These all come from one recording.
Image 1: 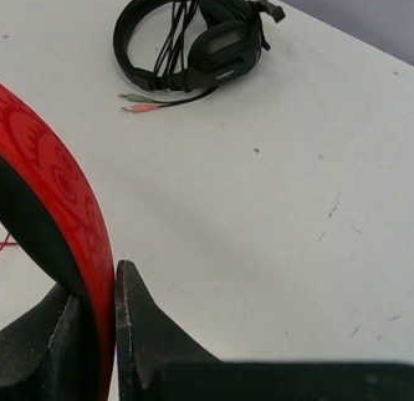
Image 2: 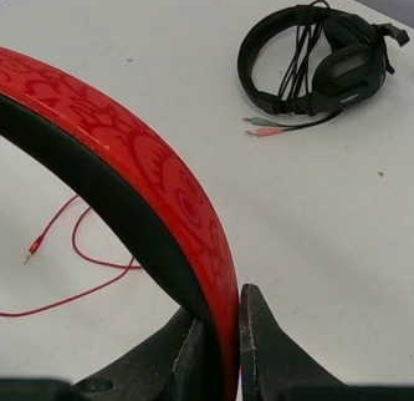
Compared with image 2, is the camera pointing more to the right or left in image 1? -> Right.
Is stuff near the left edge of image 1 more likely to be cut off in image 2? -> No.
